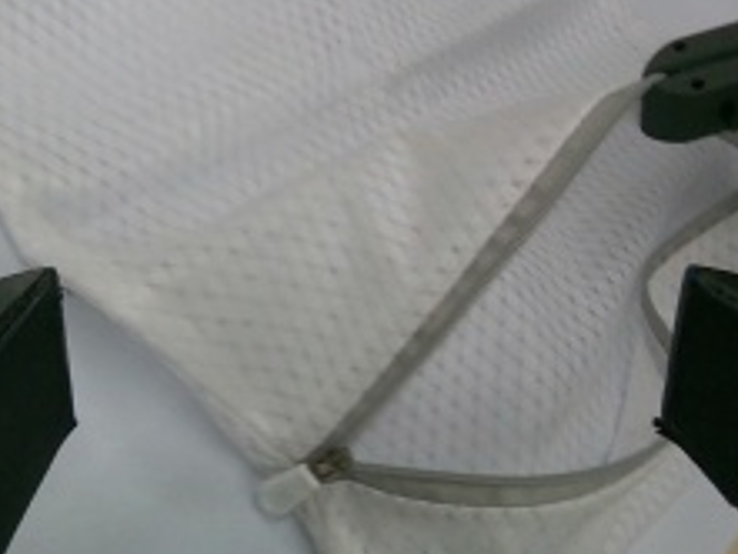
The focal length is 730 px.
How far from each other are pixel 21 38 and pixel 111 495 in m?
0.14

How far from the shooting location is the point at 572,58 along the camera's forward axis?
0.32 m

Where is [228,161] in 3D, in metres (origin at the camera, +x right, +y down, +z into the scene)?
(-0.047, -0.038, 0.236)

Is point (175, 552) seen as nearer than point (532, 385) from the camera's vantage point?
Yes

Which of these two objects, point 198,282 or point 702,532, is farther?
point 702,532

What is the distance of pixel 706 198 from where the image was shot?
0.32 m

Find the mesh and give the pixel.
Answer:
(258, 108)

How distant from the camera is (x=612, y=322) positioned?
280 mm

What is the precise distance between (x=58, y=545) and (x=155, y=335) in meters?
0.06

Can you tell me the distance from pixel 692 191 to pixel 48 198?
26.0cm

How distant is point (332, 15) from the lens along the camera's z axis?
0.907 ft

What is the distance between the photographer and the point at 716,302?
90 millimetres

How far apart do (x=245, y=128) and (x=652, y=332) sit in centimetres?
17.4

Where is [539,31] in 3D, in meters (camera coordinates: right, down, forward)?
(0.073, -0.106, 0.318)

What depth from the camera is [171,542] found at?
0.19 meters

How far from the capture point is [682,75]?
21.0 centimetres

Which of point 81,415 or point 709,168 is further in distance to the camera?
point 709,168

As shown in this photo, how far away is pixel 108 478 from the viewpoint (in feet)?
0.63
